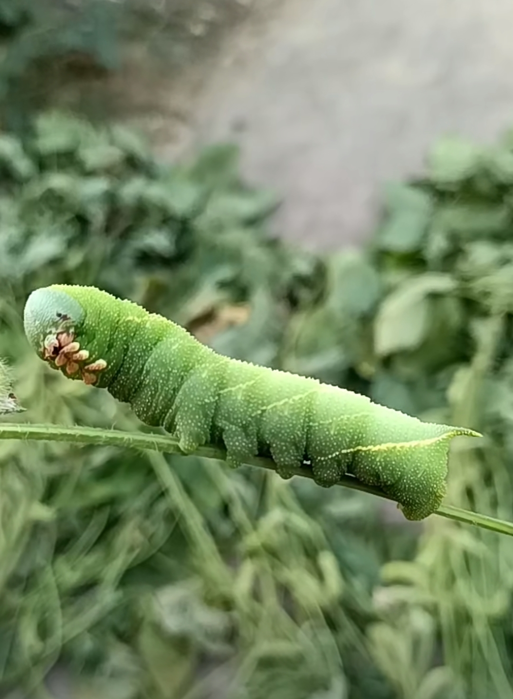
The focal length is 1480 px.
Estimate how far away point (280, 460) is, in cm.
19.8
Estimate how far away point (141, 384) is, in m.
0.19
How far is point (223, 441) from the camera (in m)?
0.20
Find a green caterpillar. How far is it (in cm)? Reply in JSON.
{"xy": [238, 400], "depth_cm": 19.7}
